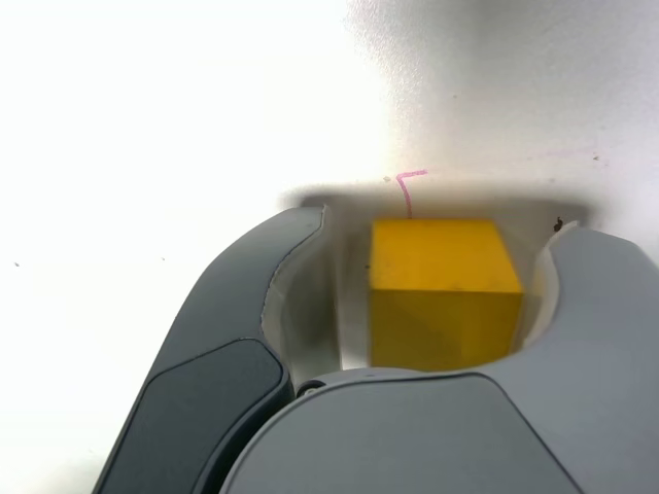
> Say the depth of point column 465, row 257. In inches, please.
4.5 inches
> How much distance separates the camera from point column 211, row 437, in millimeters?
61 millimeters
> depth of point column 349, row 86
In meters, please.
0.118 meters
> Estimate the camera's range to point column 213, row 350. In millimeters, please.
74 millimeters
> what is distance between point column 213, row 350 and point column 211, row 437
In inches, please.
0.7 inches
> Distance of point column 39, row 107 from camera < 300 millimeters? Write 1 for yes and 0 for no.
1
